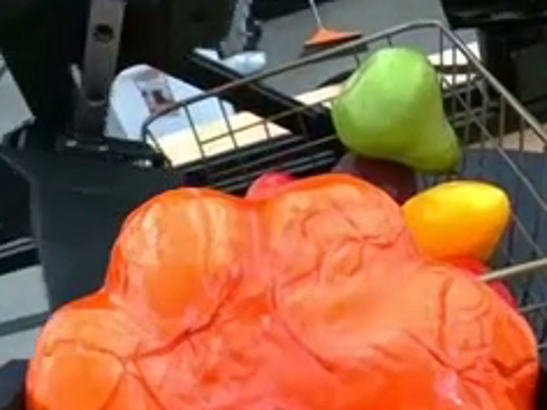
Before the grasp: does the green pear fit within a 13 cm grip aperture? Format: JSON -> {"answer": true}
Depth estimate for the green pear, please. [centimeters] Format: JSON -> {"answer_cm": 46.7}
